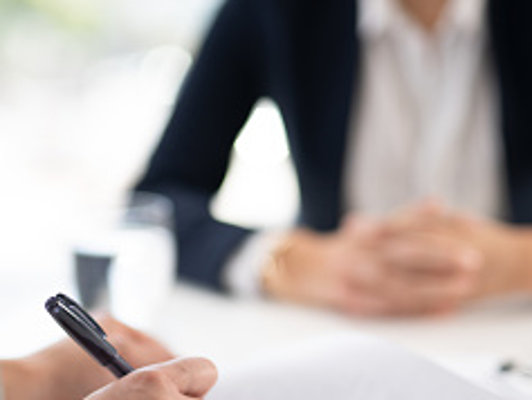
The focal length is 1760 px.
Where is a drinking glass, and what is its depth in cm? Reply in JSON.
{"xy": [126, 257], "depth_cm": 130.5}
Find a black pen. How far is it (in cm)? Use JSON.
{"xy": [88, 335], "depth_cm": 97.1}
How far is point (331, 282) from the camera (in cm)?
143.5
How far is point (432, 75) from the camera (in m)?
1.83
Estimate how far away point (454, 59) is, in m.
1.81
